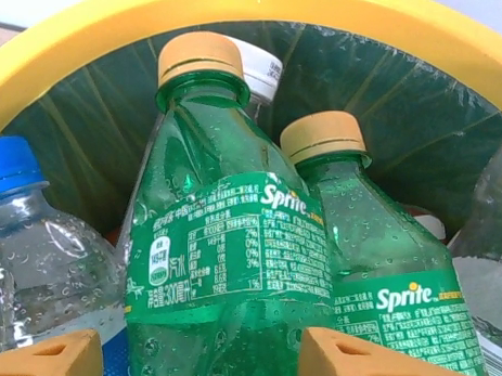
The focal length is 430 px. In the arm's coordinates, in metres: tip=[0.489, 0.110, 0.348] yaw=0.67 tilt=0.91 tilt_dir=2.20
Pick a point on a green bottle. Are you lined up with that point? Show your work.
Green bottle: at (229, 277)
Where the gripper would land if lowered straight down: (201, 350)
Gap right in the image ≈ 0.007 m
Gap up in the image ≈ 0.015 m
Image right, in the arm's axes = (cos(yaw), sin(yaw)) = (cos(0.67), sin(0.67)) = (0.784, 0.621)
Image up, in the arm's axes = (-sin(yaw), cos(yaw)) = (-0.621, 0.784)
Move = gap right · image right + gap up · image up = 0.007 · (0.784, 0.621) + 0.015 · (-0.621, 0.784) = (-0.004, 0.016) m
Goal = tip + move = (0.489, 0.110) + (-0.004, 0.016) = (0.485, 0.126) m
Length of the move = √((-0.004)² + 0.016²) = 0.016 m
Lined up (within 0.02 m)? 0.016 < 0.02, so yes
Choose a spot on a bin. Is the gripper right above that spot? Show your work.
Bin: at (436, 88)
Where the gripper would land if lowered straight down: (201, 350)
Gap right in the image ≈ 0.107 m
Gap up in the image ≈ 0.116 m
Image right, in the arm's axes = (cos(yaw), sin(yaw)) = (cos(0.67), sin(0.67)) = (0.784, 0.621)
Image up, in the arm's axes = (-sin(yaw), cos(yaw)) = (-0.621, 0.784)
Move = gap right · image right + gap up · image up = 0.107 · (0.784, 0.621) + 0.116 · (-0.621, 0.784) = (0.012, 0.157) m
Goal = tip + move = (0.489, 0.110) + (0.012, 0.157) = (0.501, 0.267) m
Length of the move = √(0.012² + 0.157²) = 0.157 m
Lined up (within 0.02 m)? 0.157 ≥ 0.02, so no
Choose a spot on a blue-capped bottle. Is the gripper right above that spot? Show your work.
Blue-capped bottle: at (34, 279)
Where the gripper would land if lowered straight down: (201, 350)
Gap right in the image ≈ -0.049 m
Gap up in the image ≈ 0.021 m
Image right, in the arm's axes = (cos(yaw), sin(yaw)) = (cos(0.67), sin(0.67)) = (0.784, 0.621)
Image up, in the arm's axes = (-sin(yaw), cos(yaw)) = (-0.621, 0.784)
Move = gap right · image right + gap up · image up = -0.049 · (0.784, 0.621) + 0.021 · (-0.621, 0.784) = (-0.051, -0.014) m
Goal = tip + move = (0.489, 0.110) + (-0.051, -0.014) = (0.438, 0.096) m
Length of the move = √((-0.051)² + (-0.014)²) = 0.053 m
Lined up (within 0.02 m)? 0.053 ≥ 0.02, so no
